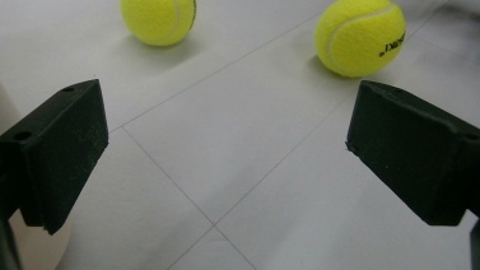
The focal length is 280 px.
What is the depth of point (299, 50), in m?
0.27
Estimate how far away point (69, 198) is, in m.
0.07
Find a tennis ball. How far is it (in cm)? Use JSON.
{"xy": [360, 26], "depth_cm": 20.2}
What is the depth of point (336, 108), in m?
0.21
